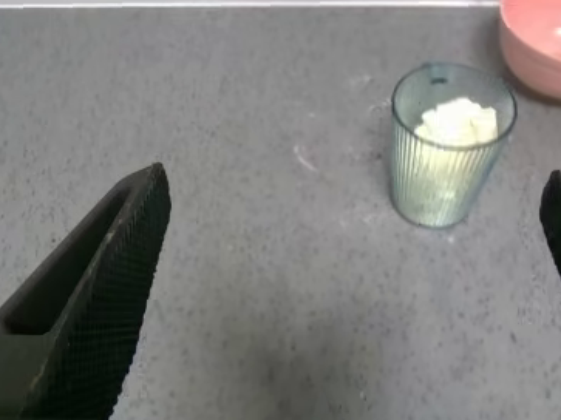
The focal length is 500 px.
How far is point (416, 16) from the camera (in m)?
0.582
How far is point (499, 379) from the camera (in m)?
0.339
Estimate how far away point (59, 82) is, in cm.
55.3
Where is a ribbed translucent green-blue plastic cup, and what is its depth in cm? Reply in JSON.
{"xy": [441, 170], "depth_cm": 33.8}
